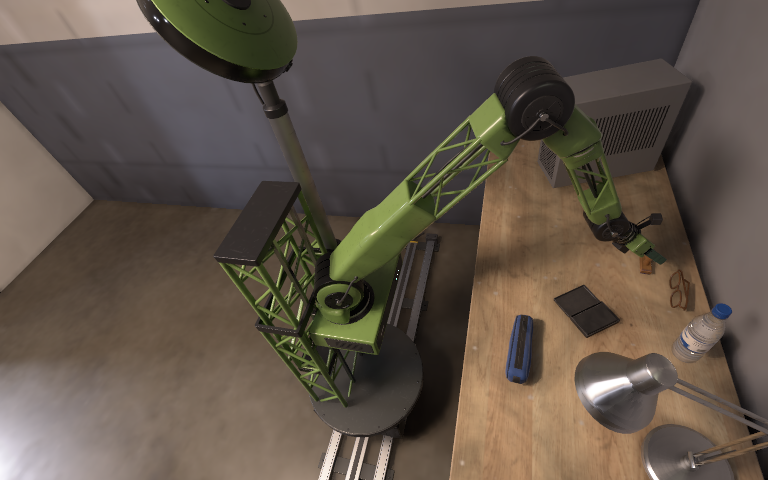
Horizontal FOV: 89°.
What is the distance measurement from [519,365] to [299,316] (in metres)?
0.735

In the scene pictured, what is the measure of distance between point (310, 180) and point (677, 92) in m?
1.171

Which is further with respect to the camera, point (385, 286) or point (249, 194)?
point (249, 194)

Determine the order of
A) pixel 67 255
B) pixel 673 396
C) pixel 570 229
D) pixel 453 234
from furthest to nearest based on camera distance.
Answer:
pixel 67 255, pixel 453 234, pixel 570 229, pixel 673 396

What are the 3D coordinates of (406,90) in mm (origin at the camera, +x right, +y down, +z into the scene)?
(107, -714, 1886)

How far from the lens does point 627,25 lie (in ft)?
4.832

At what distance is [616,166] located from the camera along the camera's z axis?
1.438m

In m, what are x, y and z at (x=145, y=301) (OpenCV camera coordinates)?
(-1.495, 0.385, 2.476)

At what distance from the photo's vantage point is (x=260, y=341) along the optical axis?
2151 mm

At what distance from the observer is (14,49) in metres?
2.284

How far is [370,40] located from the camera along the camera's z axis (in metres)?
1.747

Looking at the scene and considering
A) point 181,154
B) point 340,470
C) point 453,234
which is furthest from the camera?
point 181,154

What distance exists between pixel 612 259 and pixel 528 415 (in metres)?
0.588

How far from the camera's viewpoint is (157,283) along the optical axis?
256.3 cm

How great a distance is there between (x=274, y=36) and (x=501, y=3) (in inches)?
42.38

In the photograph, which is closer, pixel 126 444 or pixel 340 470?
pixel 340 470

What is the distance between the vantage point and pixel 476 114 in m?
0.813

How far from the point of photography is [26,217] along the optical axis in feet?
9.368

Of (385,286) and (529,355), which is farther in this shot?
(385,286)

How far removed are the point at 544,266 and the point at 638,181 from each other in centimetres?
54.8

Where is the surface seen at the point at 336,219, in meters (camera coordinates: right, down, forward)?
(-0.324, -0.140, 2.695)

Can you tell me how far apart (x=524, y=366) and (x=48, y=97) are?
3167 mm

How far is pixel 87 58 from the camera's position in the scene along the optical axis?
2.205 m
